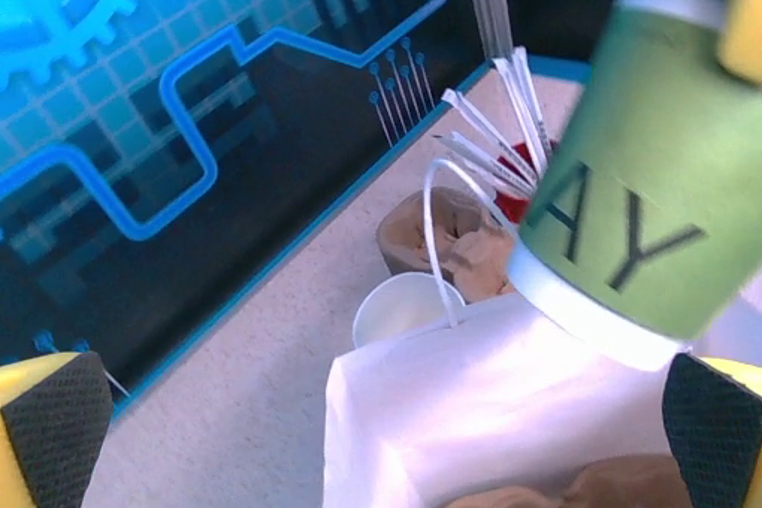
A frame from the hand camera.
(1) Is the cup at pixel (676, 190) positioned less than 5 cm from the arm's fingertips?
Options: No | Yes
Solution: No
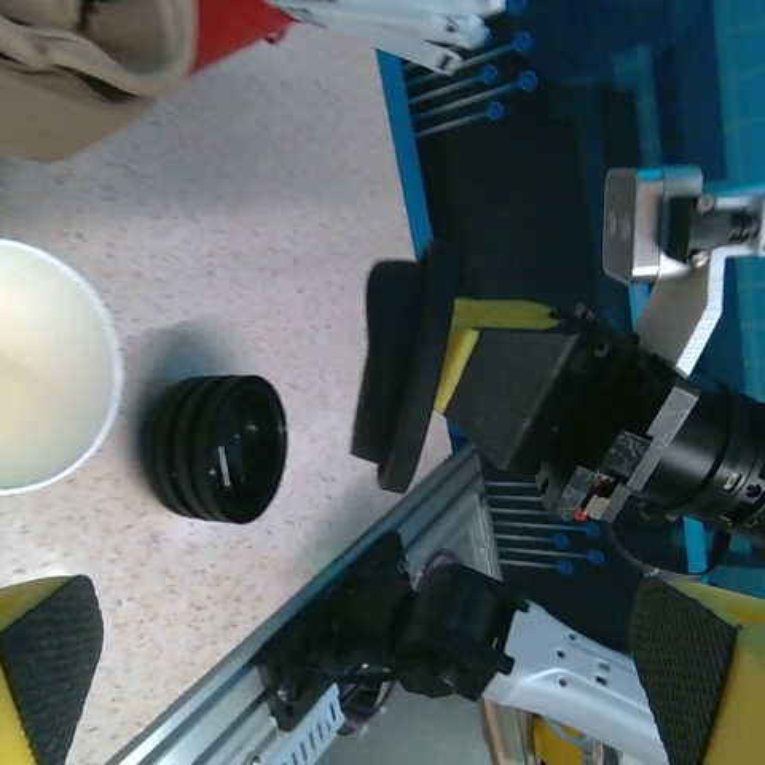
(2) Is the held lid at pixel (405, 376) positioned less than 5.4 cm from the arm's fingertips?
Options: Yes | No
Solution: No
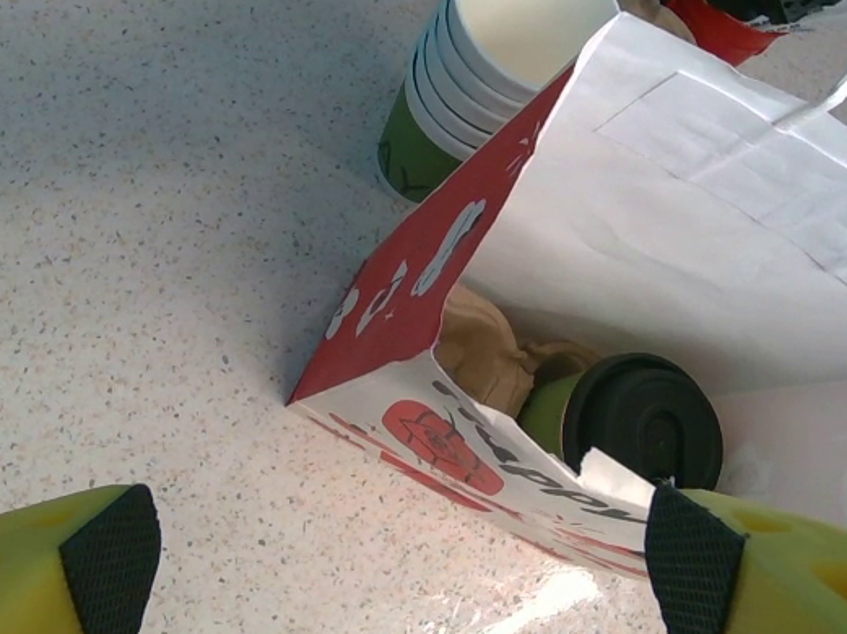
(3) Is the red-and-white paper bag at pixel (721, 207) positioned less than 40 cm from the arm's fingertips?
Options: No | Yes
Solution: Yes
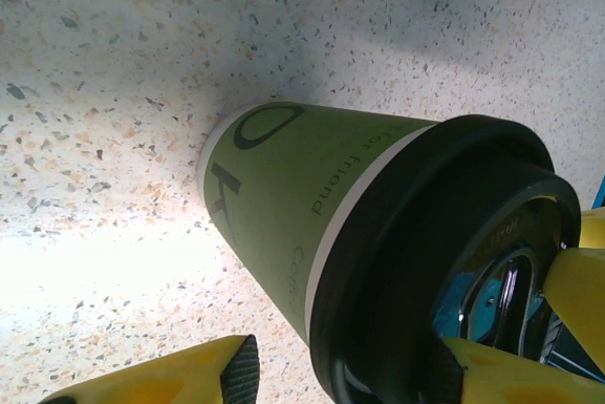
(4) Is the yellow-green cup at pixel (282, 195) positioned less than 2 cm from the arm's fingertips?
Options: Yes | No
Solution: No
